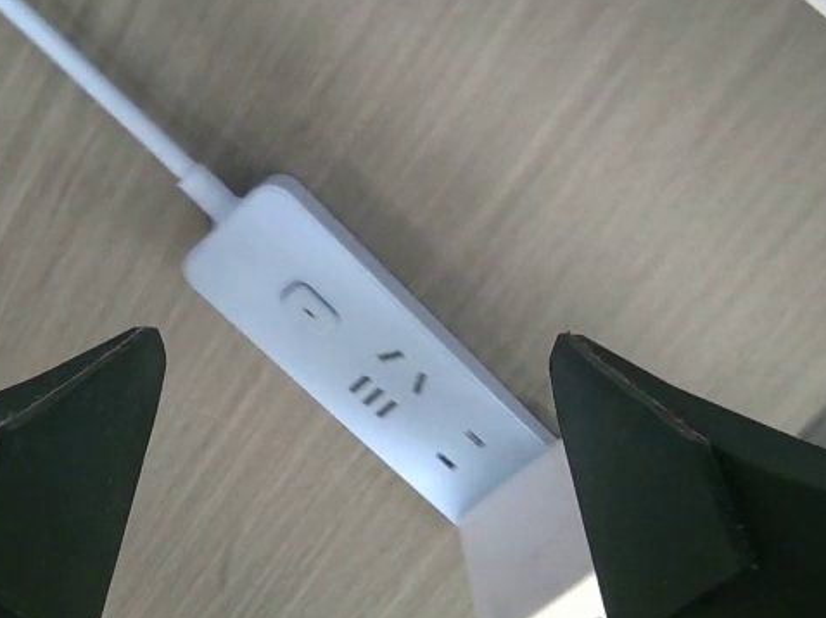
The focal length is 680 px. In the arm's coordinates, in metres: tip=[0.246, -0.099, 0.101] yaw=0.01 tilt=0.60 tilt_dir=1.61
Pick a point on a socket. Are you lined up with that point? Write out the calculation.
Socket: pixel (280, 266)
Where the gripper would land if lowered straight down: (361, 269)
Error right in the picture ≈ -0.025 m
Error up in the picture ≈ 0.000 m
Picture right, in the arm's axes = (cos(yaw), sin(yaw)) = (cos(0.01), sin(0.01)) = (1.000, 0.010)
Picture up, in the arm's axes = (-sin(yaw), cos(yaw)) = (-0.010, 1.000)
Move = error right × picture right + error up × picture up = -0.025 × (1.000, 0.010) + 0.000 × (-0.010, 1.000) = (-0.025, 0.000) m
Target = tip + move = (0.246, -0.099) + (-0.025, 0.000) = (0.221, -0.099) m
Distance to move = √((-0.025)² + 0.000²) = 0.025 m
Lined up (within 0.02 m)? 0.025 ≥ 0.02, so no
